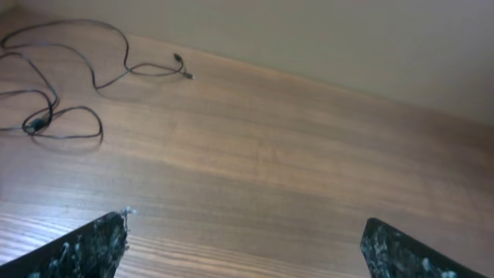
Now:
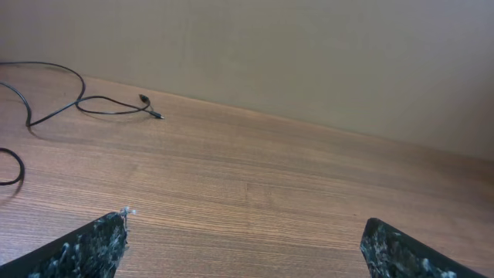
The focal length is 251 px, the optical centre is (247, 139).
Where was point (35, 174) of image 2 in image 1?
[108, 129]
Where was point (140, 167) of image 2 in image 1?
[179, 124]
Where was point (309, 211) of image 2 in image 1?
[303, 166]
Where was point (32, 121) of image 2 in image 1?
[97, 83]
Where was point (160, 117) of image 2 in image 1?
[191, 77]
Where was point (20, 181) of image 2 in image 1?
[101, 134]
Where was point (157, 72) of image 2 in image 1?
[188, 31]
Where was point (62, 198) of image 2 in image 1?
[129, 147]
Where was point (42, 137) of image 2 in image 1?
[106, 96]
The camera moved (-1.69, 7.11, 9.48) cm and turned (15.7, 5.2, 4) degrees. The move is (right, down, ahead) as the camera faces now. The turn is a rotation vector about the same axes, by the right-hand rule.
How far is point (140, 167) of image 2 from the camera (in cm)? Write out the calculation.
Same point in image 1: (179, 124)
Lens distortion: small
Corrected for the turn = (179, 124) rotated by (-15.7, -5.2, -4) degrees = (153, 200)
Shift in y = 200 − 167 = 33 px
Pixels from centre = 200 − 139 = 61 px
Depth = (focal length × move down − pixels from centre × move ahead) ÷ shift = (251 × 7.11 − 61 × 9.48) ÷ 33 = (1784.61 − 578.28) ÷ 33 = 1206.33 ÷ 33 = 36.6 cm
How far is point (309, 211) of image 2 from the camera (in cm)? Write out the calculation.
Same point in image 1: (303, 166)
Lens distortion: small
Corrected for the turn = (303, 166) rotated by (-15.7, -5.2, -4) degrees = (287, 235)
Shift in y = 235 − 211 = 24 px
Pixels from centre = 235 − 139 = 96 px
Depth = (focal length × move down − pixels from centre × move ahead) ÷ shift = (251 × 7.11 − 96 × 9.48) ÷ 24 = (1784.61 − 910.08) ÷ 24 = 874.53 ÷ 24 = 36.4 cm
